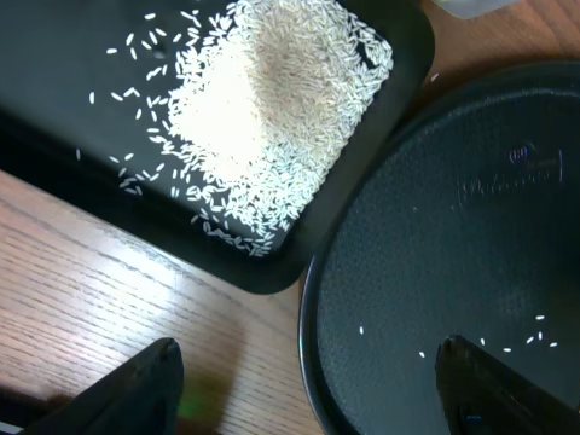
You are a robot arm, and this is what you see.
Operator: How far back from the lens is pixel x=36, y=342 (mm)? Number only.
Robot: 266
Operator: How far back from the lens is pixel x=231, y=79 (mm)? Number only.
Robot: 241
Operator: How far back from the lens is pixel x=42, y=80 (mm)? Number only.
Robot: 229
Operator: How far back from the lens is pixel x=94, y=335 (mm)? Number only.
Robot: 270
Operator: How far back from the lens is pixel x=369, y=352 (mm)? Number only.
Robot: 298
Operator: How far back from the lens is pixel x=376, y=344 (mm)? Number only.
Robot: 297
